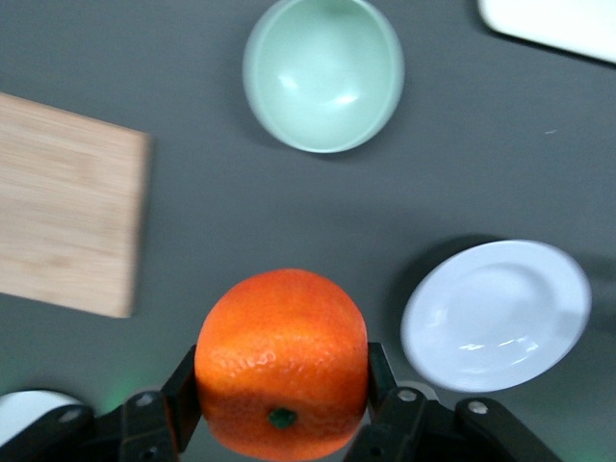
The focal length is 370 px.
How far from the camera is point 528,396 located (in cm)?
54.3

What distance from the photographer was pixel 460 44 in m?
0.370

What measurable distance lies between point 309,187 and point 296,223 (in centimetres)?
4.6

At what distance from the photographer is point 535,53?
374 mm

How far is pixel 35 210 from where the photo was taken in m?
0.419

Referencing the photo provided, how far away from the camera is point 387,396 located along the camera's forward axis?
116 millimetres

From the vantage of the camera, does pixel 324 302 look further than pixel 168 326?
No

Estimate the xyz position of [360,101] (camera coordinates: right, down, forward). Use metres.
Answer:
(0.049, -0.133, 0.371)

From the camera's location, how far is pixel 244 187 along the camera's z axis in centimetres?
42.3

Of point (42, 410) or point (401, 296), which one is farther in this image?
point (42, 410)

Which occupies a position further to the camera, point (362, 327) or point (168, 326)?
point (168, 326)

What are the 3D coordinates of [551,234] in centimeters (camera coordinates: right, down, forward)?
(29.0, -0.1, 44.7)

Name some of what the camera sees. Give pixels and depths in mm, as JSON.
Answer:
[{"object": "orange", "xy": [281, 361], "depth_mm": 118}]

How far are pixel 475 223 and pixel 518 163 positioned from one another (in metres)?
0.081

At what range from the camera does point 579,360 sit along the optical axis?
52.0 centimetres

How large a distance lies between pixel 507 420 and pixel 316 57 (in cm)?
35.5

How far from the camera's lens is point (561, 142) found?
40.7 centimetres

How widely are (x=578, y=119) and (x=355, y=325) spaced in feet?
1.348
